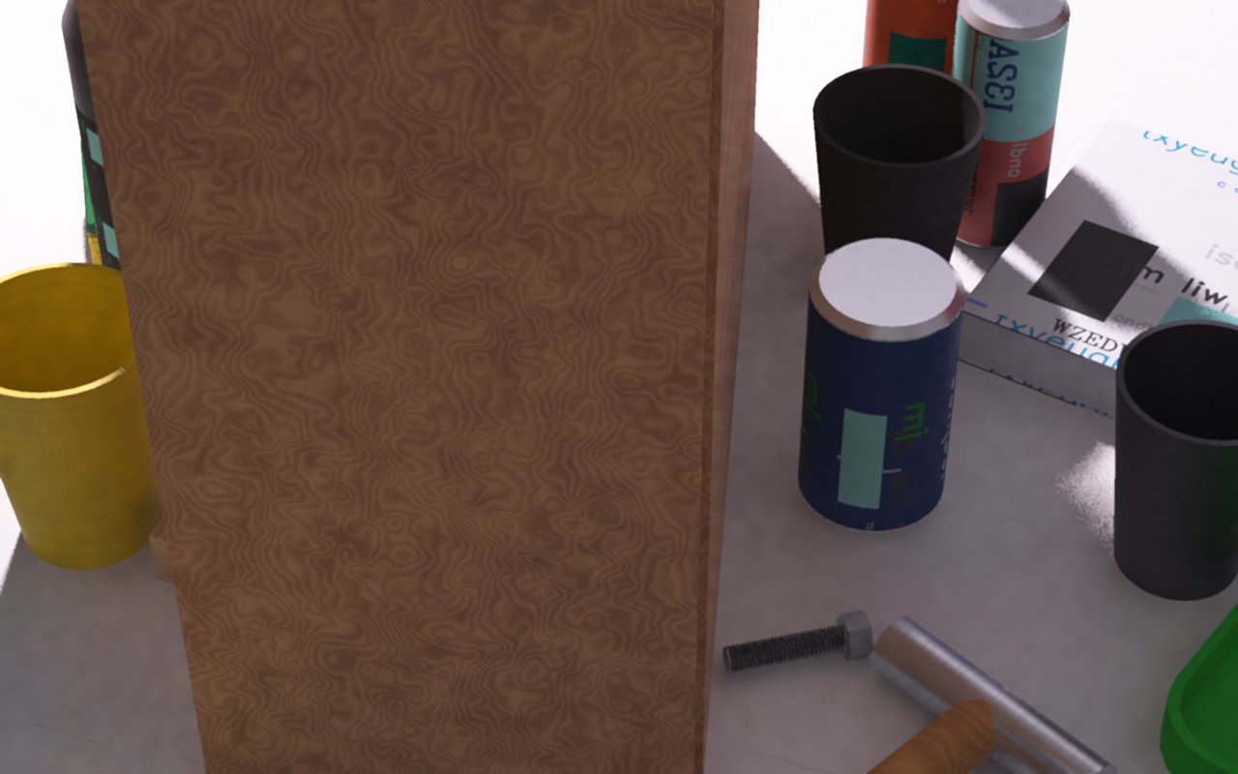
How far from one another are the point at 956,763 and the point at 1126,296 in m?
0.294

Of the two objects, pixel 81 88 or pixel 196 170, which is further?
pixel 81 88

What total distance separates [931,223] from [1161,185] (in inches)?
5.69

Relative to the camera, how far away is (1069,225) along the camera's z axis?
129.0 centimetres

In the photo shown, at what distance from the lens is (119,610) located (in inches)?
45.11

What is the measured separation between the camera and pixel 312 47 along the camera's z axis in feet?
2.700

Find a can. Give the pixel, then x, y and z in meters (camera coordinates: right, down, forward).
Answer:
(1016,105), at (0.190, -0.134, 1.261)

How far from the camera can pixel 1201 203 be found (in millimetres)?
1303

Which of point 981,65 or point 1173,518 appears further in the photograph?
point 981,65

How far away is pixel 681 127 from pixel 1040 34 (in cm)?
45.0

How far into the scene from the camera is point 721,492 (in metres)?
1.102

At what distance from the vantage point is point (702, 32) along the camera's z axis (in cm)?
80.6

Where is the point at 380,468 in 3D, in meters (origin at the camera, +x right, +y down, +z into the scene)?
(-0.085, 0.029, 0.945)

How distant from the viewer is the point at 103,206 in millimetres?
1191

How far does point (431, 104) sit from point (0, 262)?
0.548 metres

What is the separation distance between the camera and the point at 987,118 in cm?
126.9

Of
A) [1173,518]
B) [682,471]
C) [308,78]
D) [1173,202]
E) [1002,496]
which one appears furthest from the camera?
[1173,202]

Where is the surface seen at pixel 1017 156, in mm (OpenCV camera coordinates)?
(194, -112, 1282)
